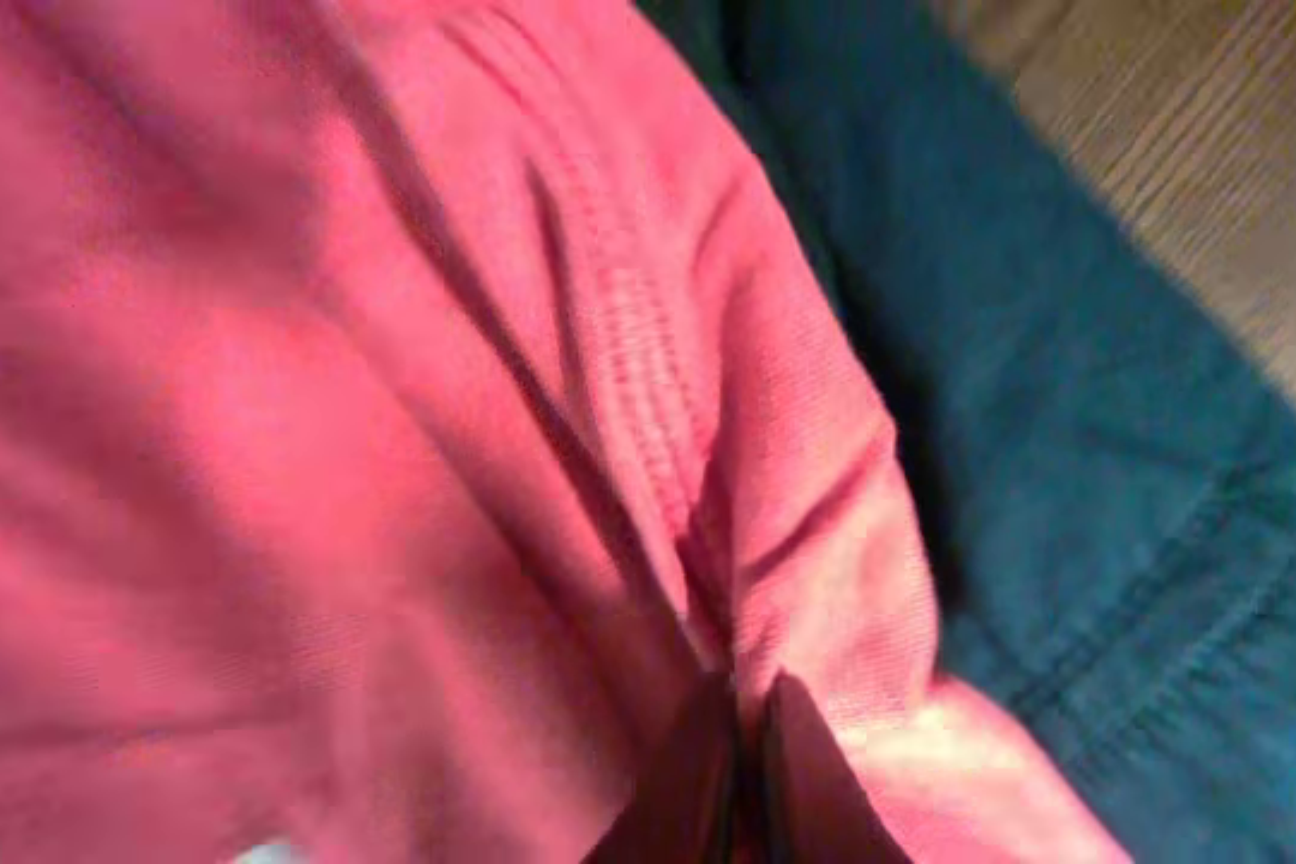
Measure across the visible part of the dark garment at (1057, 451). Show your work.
Physical span ≈ 5.4 cm
Endpoints: (936, 570), (1198, 313)
Span in pixels = √((1198 - 936)² + (570 - 313)²) = 367 px
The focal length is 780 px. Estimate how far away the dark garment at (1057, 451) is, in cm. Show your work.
Distance = focal length × physical span / span in pixels = 780 × 5.4 / 367 = 11.5 cm
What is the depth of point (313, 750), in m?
0.11
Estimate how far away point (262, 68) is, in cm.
10.5
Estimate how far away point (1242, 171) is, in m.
0.14
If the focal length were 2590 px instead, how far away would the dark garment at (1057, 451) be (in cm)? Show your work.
Distance = focal length × physical span / span in pixels = 2590 × 5.4 / 367 = 38.1 cm
